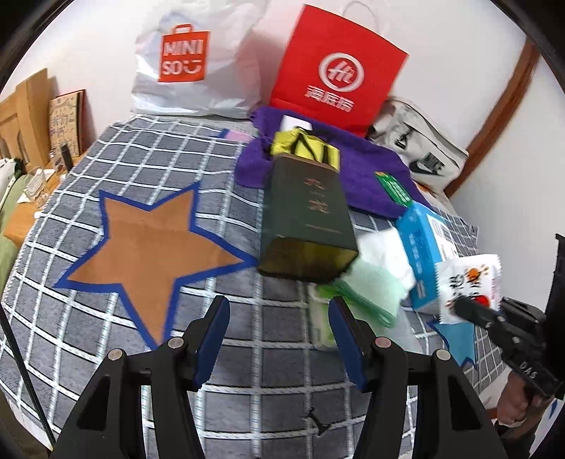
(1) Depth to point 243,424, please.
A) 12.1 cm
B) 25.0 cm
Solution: A) 12.1 cm
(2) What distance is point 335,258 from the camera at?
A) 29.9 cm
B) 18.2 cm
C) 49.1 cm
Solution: B) 18.2 cm
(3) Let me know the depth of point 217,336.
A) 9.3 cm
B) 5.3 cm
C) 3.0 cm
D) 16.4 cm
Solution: A) 9.3 cm
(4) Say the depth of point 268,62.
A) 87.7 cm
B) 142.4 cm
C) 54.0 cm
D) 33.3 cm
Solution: D) 33.3 cm
